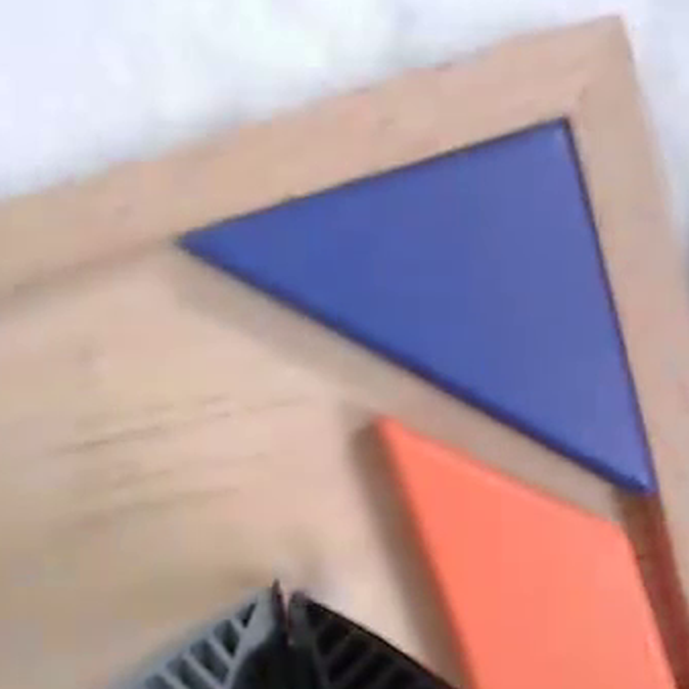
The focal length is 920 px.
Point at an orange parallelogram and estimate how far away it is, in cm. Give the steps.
Location: (555, 653)
Endpoints: (468, 674), (652, 605)
Size in the image = sqrt((652 - 468)**2 + (674 - 605)**2) = 197 px
Real size ~ 2.5 cm
Depth = focal length * real size / size in the image = 920 * 2.5 / 197 = 11.7 cm
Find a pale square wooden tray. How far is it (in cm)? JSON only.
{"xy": [195, 199], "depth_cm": 11.1}
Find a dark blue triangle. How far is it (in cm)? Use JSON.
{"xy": [471, 285], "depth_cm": 11.3}
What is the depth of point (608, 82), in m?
0.111
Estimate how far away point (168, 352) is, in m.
0.119
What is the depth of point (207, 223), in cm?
11.1
